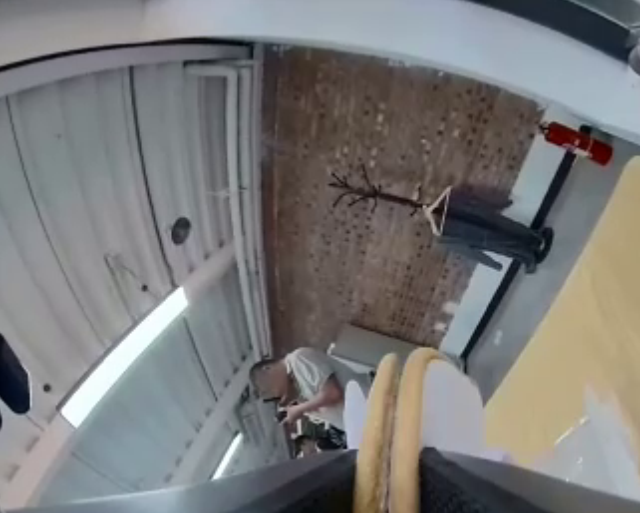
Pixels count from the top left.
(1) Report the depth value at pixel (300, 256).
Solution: 3.35 metres
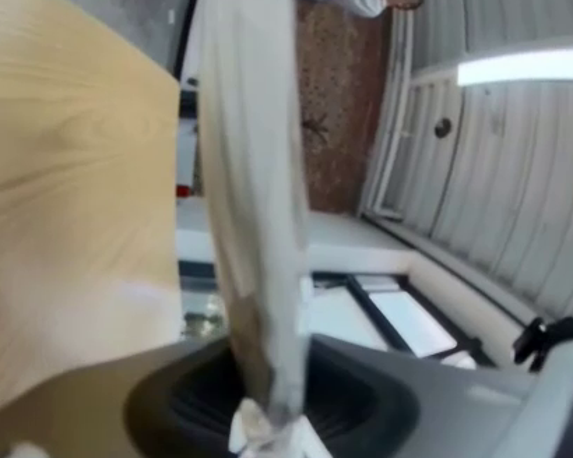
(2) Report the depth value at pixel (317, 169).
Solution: 2.64 metres
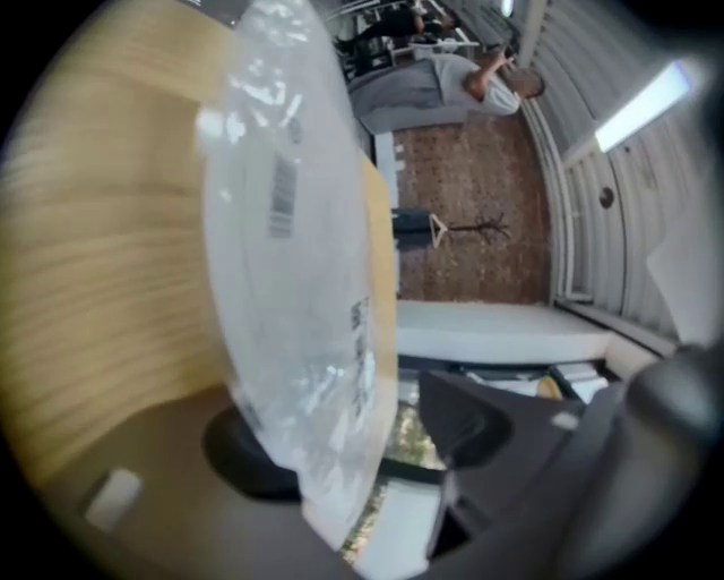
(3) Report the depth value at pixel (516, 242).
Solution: 1.79 metres
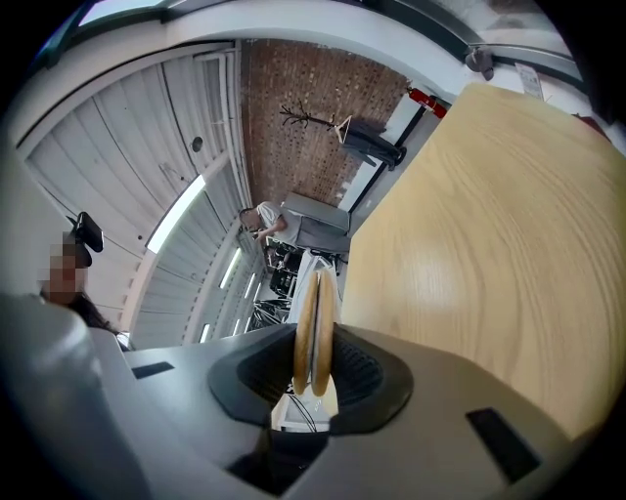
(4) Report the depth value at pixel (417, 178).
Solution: 0.28 metres
